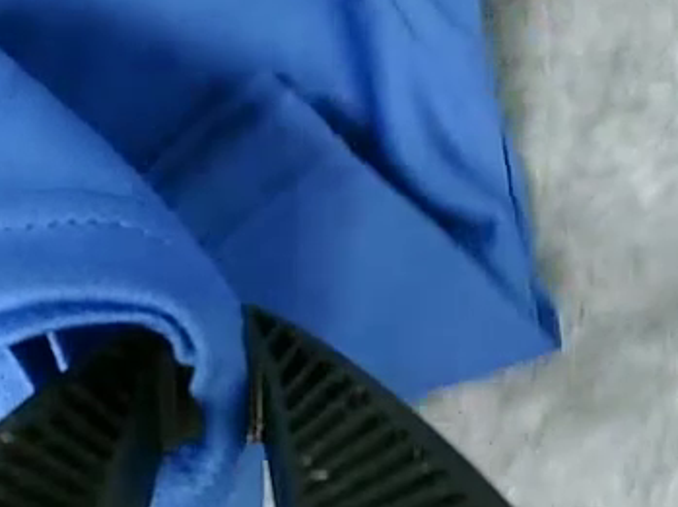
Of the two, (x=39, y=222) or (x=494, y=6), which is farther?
(x=494, y=6)

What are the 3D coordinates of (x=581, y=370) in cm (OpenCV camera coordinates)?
(5.9, 2.8, 22.8)

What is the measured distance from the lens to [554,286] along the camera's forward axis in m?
0.220

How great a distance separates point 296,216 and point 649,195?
8.5cm

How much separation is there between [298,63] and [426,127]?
0.106 feet

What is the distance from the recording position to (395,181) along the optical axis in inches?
7.75

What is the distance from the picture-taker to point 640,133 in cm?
20.9

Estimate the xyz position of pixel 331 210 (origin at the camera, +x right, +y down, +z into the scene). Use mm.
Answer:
(-2, -9, 190)

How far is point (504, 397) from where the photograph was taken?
0.229 m

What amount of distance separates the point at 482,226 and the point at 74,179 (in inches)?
4.22

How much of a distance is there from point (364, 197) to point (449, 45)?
1.45 inches

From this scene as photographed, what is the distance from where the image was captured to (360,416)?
10.2cm

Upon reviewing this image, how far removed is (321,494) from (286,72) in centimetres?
11.0

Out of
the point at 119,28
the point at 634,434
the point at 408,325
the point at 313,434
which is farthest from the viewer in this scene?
the point at 634,434

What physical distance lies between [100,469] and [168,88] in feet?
0.336

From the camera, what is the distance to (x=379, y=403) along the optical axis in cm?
10.4

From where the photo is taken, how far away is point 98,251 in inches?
4.66

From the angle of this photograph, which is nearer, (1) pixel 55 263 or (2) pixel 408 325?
(1) pixel 55 263

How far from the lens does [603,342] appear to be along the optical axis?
0.226 meters

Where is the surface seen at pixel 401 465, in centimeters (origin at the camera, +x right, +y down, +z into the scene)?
(0.6, 2.2, 9.5)

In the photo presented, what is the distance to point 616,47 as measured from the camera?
0.202 m

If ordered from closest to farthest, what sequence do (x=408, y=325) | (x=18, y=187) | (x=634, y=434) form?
(x=18, y=187)
(x=408, y=325)
(x=634, y=434)

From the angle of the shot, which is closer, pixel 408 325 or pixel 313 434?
pixel 313 434
